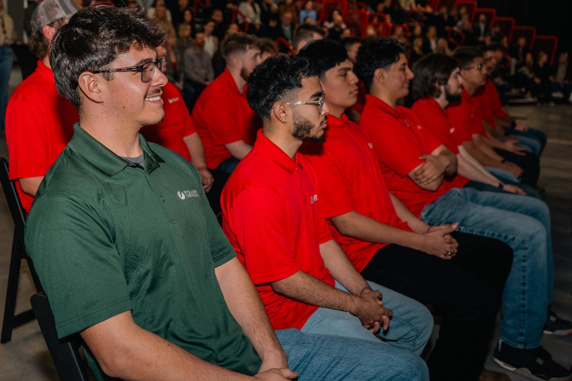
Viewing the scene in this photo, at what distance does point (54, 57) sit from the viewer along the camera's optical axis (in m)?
1.39

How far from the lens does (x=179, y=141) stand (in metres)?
3.41

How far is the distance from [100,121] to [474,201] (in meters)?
2.54

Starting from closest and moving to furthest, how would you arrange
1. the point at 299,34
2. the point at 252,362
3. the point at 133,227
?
the point at 133,227, the point at 252,362, the point at 299,34

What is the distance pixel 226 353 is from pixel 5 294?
2.24 m

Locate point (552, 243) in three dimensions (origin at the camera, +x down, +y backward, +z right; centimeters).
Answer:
(39, -449, 196)

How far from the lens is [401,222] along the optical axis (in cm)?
275

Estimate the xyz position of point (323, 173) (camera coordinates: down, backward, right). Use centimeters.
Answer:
(-6, -236, 15)

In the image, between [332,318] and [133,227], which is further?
[332,318]

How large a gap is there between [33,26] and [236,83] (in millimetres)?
1494

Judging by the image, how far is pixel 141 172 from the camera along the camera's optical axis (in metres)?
1.37

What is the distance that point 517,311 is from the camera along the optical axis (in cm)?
274

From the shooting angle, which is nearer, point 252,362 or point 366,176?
point 252,362

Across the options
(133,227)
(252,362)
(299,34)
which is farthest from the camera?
(299,34)

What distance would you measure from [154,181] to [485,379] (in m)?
1.89

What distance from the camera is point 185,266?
1.35 metres

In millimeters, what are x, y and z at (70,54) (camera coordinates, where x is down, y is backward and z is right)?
(-302, -1362, -478)

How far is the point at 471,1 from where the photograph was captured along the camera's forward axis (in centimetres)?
1896

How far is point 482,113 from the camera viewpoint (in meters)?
5.67

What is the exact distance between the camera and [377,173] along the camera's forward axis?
2.66m

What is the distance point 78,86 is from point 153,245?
40cm

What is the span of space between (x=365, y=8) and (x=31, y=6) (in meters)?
9.21

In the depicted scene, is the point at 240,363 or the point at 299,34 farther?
the point at 299,34
